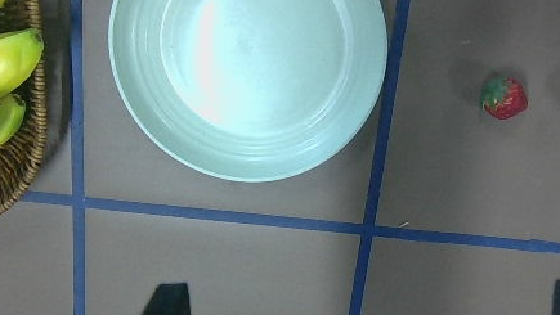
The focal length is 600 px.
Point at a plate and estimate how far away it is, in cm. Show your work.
Location: (249, 40)
Edges: (110, 42), (386, 42)
Apparent size = 386 - 110 = 276 px
True size: about 19.6 cm
Distance from the camera = focal length * true size / apparent size = 600 * 19.6 / 276 = 42.6 cm
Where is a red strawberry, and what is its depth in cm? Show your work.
Location: (504, 98)
Edges: (482, 97), (525, 97)
Apparent size = 525 - 482 = 43 px
True size: about 3.1 cm
Distance from the camera = focal length * true size / apparent size = 600 * 3.1 / 43 = 43.3 cm
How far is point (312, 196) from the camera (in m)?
0.49
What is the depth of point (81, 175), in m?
0.48
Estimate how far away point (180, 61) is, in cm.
44.5
